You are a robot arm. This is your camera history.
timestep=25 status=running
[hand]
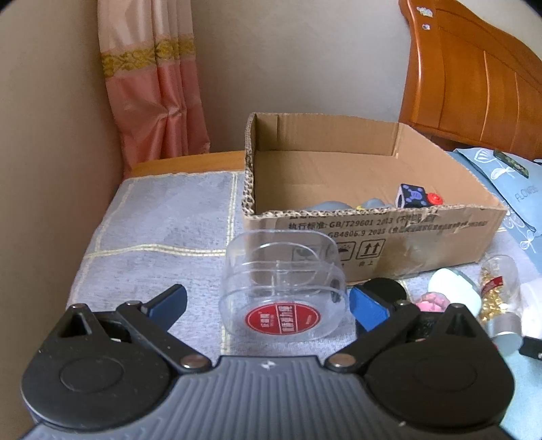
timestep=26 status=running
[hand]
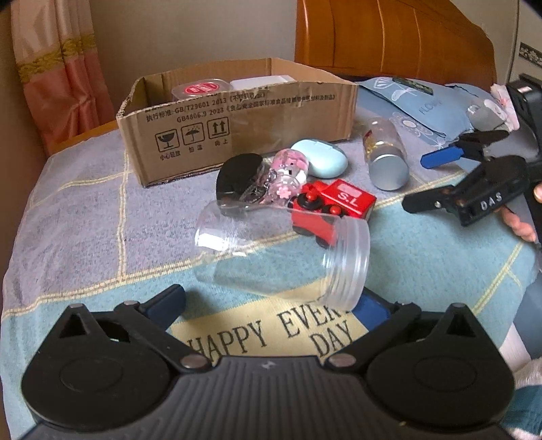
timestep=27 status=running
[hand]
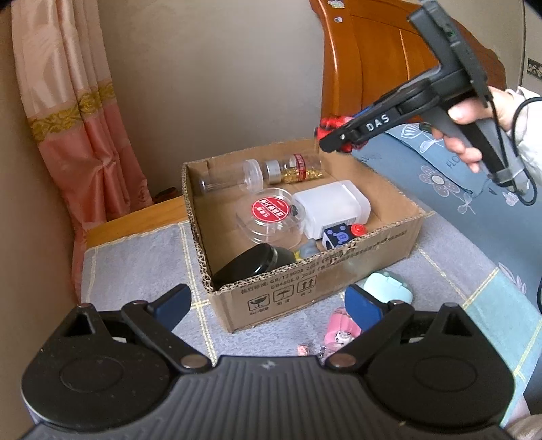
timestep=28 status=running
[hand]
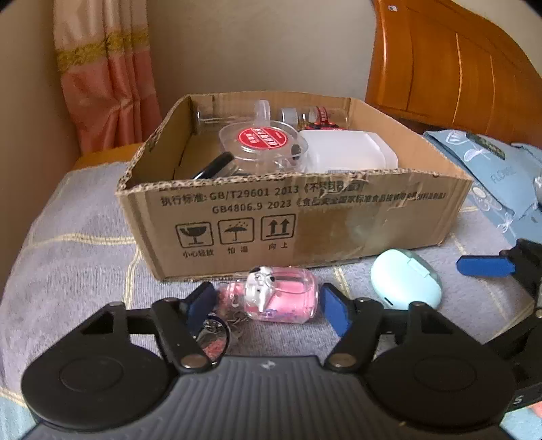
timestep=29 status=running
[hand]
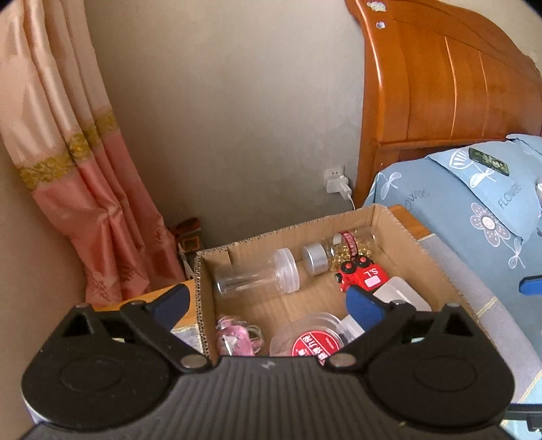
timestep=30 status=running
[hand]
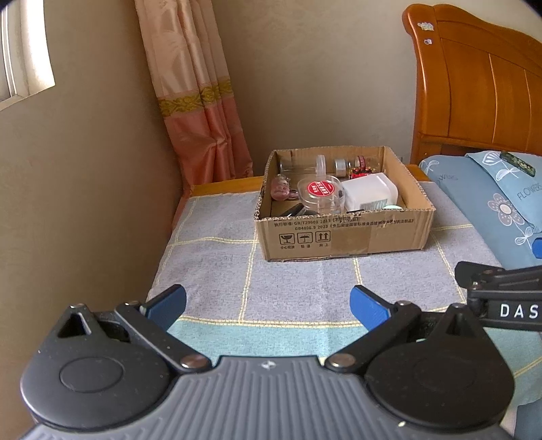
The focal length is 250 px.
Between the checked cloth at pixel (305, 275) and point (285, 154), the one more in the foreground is the checked cloth at pixel (305, 275).
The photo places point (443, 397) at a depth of 0.038 m.
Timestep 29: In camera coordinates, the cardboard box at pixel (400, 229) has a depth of 0.287 m.
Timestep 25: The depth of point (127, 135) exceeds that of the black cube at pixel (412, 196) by 0.332 m.
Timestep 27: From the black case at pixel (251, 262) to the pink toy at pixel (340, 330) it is 0.104 m.
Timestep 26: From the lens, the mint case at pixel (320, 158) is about 0.230 m away.
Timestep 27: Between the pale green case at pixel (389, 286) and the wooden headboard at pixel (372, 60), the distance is 0.843 m.
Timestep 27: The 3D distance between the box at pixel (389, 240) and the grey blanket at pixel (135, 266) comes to 0.311 m.
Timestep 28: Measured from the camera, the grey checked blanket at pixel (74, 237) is 0.184 m away.
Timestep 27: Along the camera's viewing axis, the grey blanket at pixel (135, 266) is 0.299 m out.
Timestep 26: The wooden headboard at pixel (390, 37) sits 0.744 m from the camera.
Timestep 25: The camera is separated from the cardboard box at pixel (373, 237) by 0.164 m.
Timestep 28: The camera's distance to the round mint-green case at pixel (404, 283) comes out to 0.148 m.
